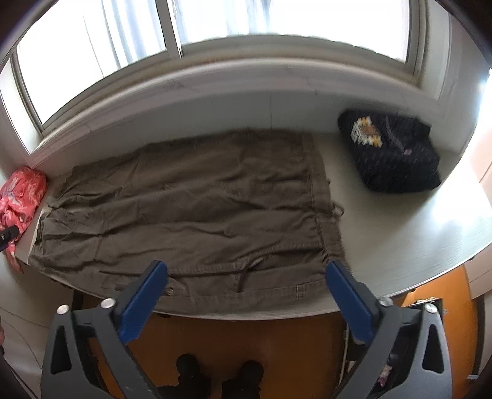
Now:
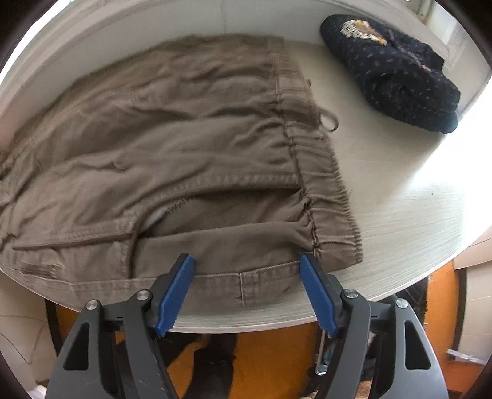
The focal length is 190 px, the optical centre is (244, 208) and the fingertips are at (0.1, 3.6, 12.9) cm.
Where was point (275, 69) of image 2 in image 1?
[309, 173]
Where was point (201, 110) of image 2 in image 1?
[269, 203]
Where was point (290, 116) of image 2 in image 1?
[318, 210]
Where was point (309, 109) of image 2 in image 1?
[328, 207]
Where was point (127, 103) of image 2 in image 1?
[224, 193]
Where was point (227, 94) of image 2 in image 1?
[284, 194]
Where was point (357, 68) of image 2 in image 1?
[358, 163]
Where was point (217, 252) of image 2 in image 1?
[286, 276]
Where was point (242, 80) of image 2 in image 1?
[291, 184]
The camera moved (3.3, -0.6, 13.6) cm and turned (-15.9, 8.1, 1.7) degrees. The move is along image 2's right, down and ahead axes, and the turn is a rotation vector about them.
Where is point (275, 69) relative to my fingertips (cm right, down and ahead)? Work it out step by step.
In image 1: (309, 173)
Lens distortion: too large to triangulate
Depth ≈ 15.6 cm
Right of the camera ≈ 3.2 cm
Down from the camera ≈ -14.5 cm
Offset = (right, down, depth) − fingertips = (3.2, -14.5, 15.6) − (0.1, 3.6, 12.9) = (3.1, -18.1, 2.7) cm
If I closed now, would that point be between the fingertips? no
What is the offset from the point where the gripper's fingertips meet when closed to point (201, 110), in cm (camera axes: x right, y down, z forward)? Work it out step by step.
In image 1: (269, 203)
Lens distortion: too large to triangulate
Depth ≈ 13.8 cm
Right of the camera ≈ -3.5 cm
Down from the camera ≈ -8.1 cm
Offset = (right, down, depth) − fingertips = (-3.5, -8.1, 13.8) − (0.1, 3.6, 12.9) = (-3.6, -11.7, 0.9) cm
If I closed now, would that point be between the fingertips? no
